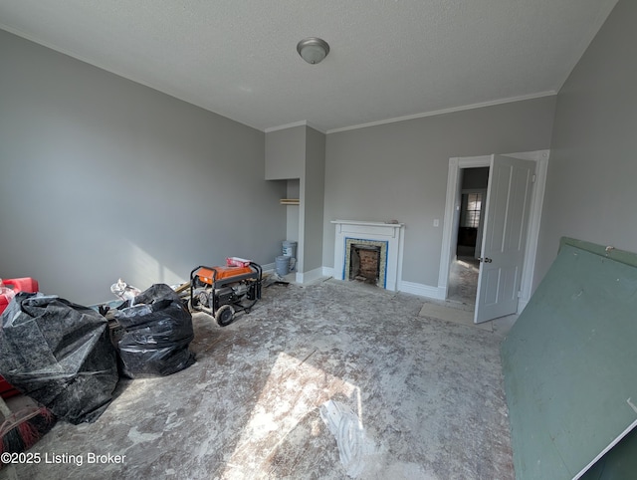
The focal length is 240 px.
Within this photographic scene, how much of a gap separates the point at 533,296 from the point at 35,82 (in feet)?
16.8

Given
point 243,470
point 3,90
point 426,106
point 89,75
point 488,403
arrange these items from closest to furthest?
point 243,470 < point 488,403 < point 3,90 < point 89,75 < point 426,106

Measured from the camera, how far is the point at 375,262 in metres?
4.59

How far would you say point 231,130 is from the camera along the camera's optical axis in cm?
403

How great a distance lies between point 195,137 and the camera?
3.55 meters

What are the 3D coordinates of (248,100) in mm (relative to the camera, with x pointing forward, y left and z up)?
(3348, 985, 1964)

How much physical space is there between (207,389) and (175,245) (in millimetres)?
2313

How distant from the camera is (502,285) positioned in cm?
312

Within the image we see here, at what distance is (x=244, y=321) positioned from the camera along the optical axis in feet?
9.70

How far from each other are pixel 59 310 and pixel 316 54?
283 centimetres

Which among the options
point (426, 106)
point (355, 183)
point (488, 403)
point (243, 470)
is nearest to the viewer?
point (243, 470)

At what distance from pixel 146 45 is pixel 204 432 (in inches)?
130

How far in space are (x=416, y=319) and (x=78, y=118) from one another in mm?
4533

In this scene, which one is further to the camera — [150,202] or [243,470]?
[150,202]

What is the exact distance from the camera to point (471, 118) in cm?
341

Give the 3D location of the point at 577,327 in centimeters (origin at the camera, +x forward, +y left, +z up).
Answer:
(145, -158, -53)

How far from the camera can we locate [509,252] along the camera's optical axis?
121 inches

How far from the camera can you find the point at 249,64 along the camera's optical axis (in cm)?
251

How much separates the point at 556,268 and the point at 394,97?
2650mm

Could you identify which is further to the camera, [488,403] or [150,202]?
[150,202]

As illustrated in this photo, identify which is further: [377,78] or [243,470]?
[377,78]

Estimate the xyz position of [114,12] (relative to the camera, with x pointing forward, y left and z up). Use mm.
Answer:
(1907, 1628, 1819)

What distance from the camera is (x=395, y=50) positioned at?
2242 millimetres
